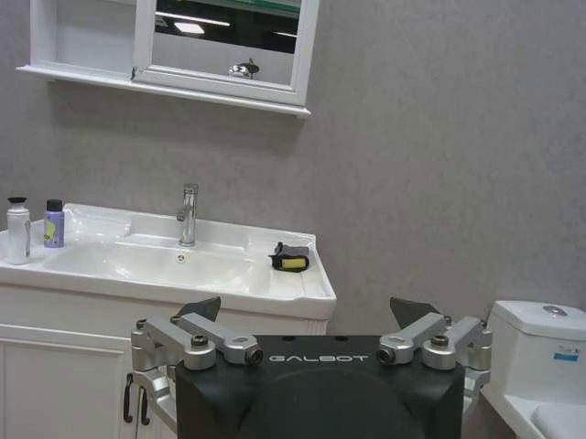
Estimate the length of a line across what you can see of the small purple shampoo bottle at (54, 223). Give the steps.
True size ≈ 12.7 cm
Opposite edges: (54, 199), (54, 247)
Size in pixels = 247 - 199 = 48 px
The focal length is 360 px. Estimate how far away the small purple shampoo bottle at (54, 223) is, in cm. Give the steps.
Depth = focal length * true size / size in pixels = 360 * 12.7 / 48 = 95.2 cm
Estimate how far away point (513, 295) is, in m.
1.28
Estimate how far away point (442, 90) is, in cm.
112.7
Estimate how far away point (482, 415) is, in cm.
129.6
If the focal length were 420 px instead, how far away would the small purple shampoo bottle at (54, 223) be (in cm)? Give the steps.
Depth = focal length * true size / size in pixels = 420 * 12.7 / 48 = 111.1 cm
